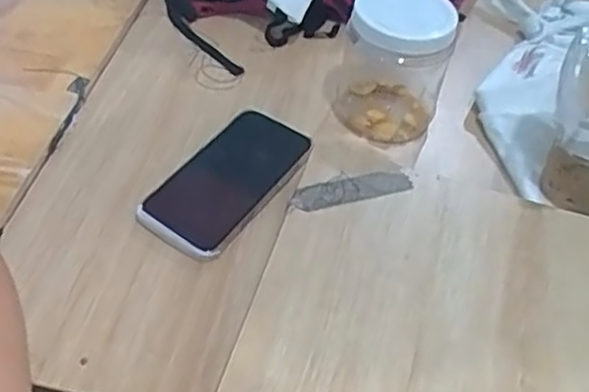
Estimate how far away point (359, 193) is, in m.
0.550
